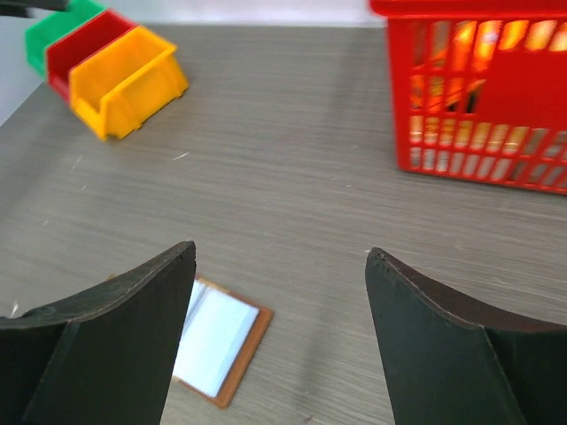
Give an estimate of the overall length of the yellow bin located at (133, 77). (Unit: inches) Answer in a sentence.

The overall length of the yellow bin located at (133, 77) works out to 7.6 in.

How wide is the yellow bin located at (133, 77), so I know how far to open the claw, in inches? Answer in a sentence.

The yellow bin located at (133, 77) has a width of 4.9 in.

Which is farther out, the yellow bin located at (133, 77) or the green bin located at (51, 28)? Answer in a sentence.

Between the yellow bin located at (133, 77) and the green bin located at (51, 28), the object deeper in the scene is the green bin.

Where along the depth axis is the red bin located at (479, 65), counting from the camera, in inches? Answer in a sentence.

Looking through the camera, the red bin located at (479, 65) is about 10.3 in away.

